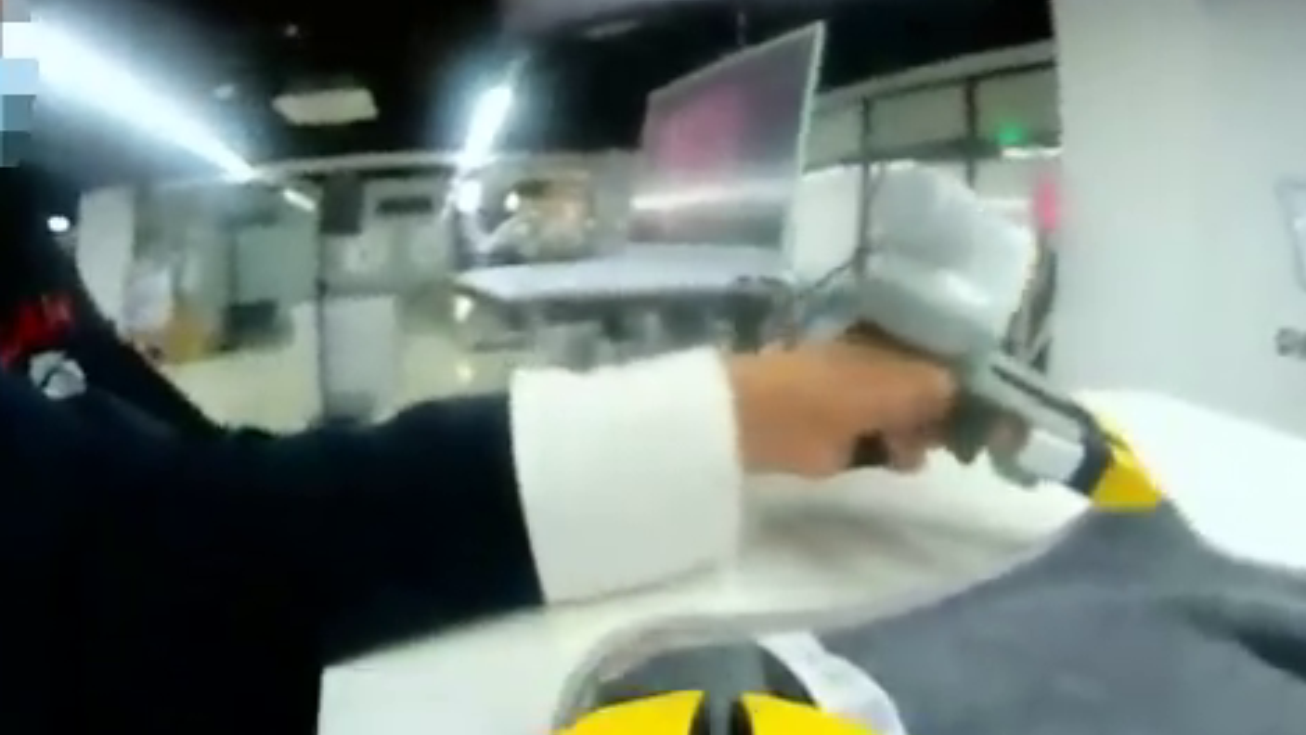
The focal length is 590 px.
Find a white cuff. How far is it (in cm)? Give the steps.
Position in the image: (625, 449)
Endpoints: (518, 489), (739, 464)
Size in the image = sqrt((739 - 518)^2 + (489 - 464)^2) = 222 px
Real size ≈ 8.3 cm
Depth = focal length * real size / size in the image = 590 * 8.3 / 222 = 22.1 cm
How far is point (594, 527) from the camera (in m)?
0.215
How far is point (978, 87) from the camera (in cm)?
309.1
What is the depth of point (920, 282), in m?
0.204
